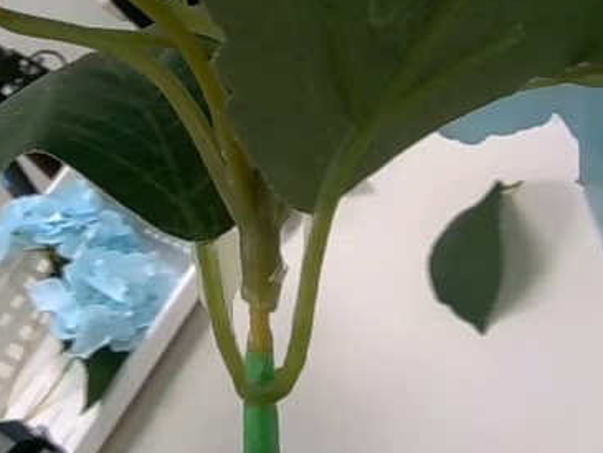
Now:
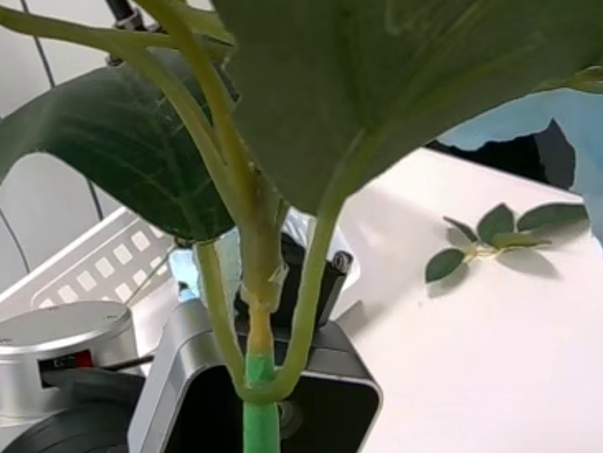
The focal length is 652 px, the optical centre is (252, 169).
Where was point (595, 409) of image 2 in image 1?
[409, 298]
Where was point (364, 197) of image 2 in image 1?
hidden
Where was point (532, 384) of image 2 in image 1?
[362, 294]
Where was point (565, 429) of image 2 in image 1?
[389, 324]
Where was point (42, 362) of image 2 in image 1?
out of view
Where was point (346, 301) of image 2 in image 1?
hidden
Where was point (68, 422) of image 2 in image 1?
out of view
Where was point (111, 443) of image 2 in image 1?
out of view
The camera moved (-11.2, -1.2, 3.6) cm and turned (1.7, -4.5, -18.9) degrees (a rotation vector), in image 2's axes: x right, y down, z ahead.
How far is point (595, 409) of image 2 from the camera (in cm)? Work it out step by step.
In image 1: (409, 298)
Lens distortion: small
With the camera's turn undone = (409, 298) rotated by (-1.7, 4.5, 18.9) degrees = (409, 374)
Disparity in x = 409 − 595 = -186 px
Pixels from centre = 409 − 252 = 157 px
Depth = (focal length × move right − pixels from centre × move ahead) ÷ disparity = (652 × (-11.2) − 157 × 3.6) ÷ (-186) = (-7302.4 − 565.2) ÷ (-186) = -7867.6 ÷ (-186) = 42.3 cm
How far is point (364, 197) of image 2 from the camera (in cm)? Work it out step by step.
In image 1: hidden, so can't triangulate
Estimated depth ≈ 74.0 cm
